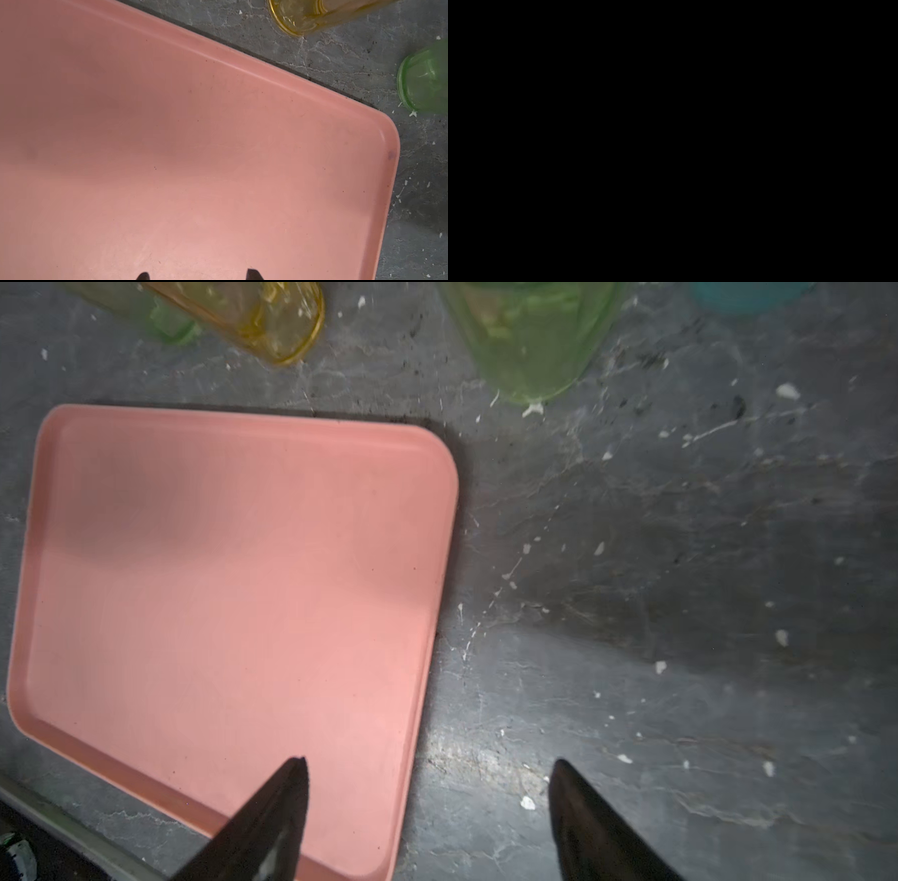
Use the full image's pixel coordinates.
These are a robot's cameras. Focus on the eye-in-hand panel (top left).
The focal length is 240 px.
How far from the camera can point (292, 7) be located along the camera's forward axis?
203mm

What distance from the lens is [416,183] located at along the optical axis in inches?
11.66

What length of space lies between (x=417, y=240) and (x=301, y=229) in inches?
6.37

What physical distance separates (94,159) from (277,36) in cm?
18.5

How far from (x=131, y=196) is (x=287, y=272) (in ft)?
0.522

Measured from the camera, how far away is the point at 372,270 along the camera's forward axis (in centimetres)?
26.4

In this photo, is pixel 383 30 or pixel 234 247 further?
pixel 383 30

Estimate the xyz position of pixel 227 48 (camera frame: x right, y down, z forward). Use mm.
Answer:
(2, -71, 205)

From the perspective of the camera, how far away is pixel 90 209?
0.168m

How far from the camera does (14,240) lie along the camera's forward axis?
0.491 feet

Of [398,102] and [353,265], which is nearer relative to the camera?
[353,265]

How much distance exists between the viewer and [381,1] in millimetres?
161

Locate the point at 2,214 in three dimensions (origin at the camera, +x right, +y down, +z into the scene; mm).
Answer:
(-152, 48, 147)

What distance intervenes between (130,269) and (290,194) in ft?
0.498

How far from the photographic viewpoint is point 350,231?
0.845 feet

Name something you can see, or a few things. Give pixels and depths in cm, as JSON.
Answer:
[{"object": "tray", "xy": [115, 133], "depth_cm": 17.6}]

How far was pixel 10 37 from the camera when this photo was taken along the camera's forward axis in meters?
0.151

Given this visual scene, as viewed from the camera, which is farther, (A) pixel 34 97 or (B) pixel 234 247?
(B) pixel 234 247
